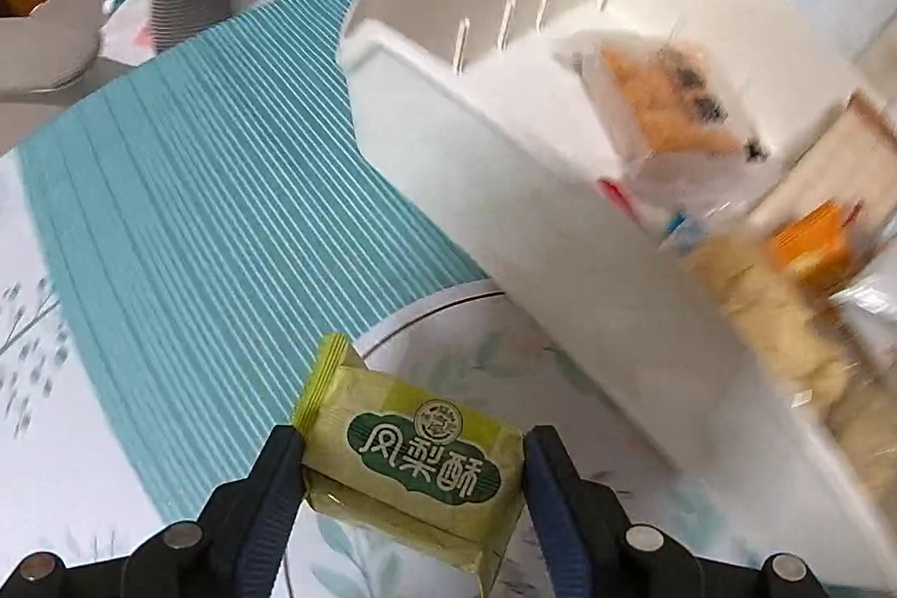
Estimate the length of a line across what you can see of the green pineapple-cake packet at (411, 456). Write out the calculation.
True size ≈ 3.4 cm
Endpoints: (373, 527), (443, 398)
Size in the image = √((443 − 373)² + (527 − 398)²) = 147 px
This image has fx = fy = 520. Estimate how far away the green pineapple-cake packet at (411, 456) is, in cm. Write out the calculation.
Depth = focal length × true size / size in the image = 520 × 3.4 / 147 = 12.0 cm
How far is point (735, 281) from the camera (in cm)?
15.1
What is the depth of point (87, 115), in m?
0.224
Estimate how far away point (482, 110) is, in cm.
13.3
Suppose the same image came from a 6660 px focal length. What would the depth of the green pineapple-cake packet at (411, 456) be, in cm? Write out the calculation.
Depth = focal length × true size / size in the image = 6660 × 3.4 / 147 = 154.0 cm
